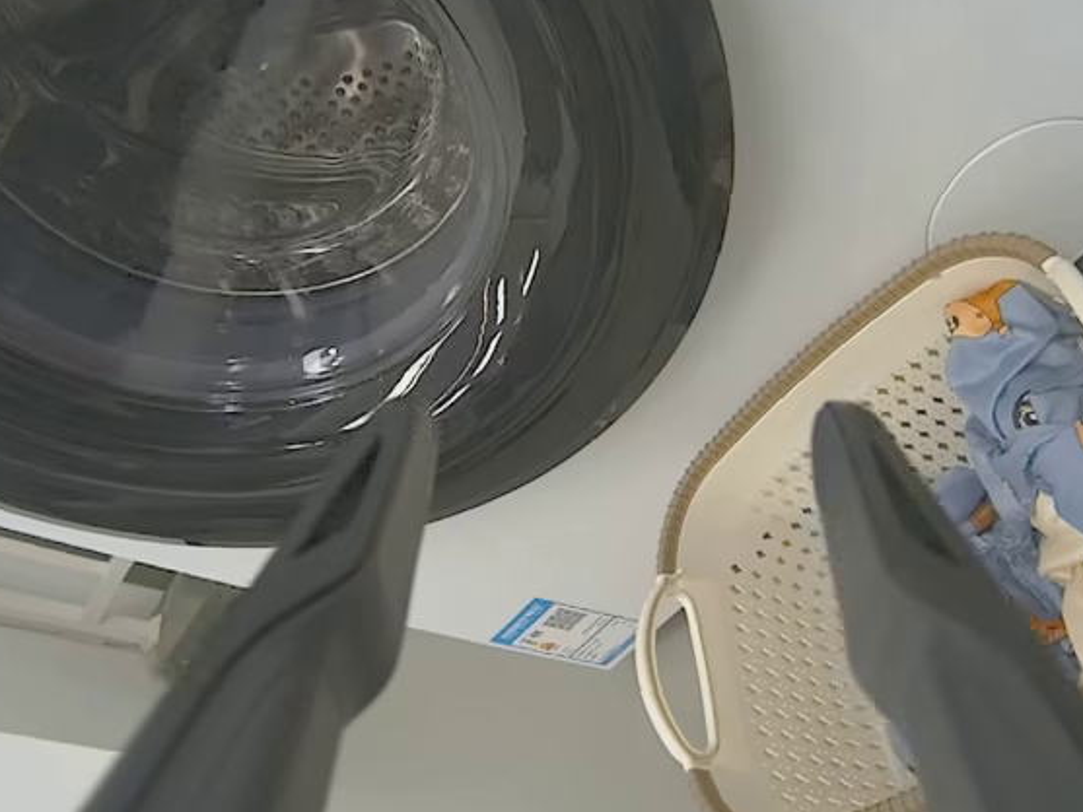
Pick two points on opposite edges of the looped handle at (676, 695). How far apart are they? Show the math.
Actual size: about 9.7 cm
Endpoints: (657, 582), (689, 770)
Size in pixels = sqrt((689 - 657)^2 + (770 - 582)^2) = 191 px
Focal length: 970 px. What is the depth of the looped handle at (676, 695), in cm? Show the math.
Depth = focal length * actual size / size in pixels = 970 * 9.7 / 191 = 49.3 cm
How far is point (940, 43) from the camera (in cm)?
43.8
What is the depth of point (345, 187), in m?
0.511
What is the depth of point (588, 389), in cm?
49.7
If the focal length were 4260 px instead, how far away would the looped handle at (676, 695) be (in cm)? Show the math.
Depth = focal length * actual size / size in pixels = 4260 * 9.7 / 191 = 216.3 cm
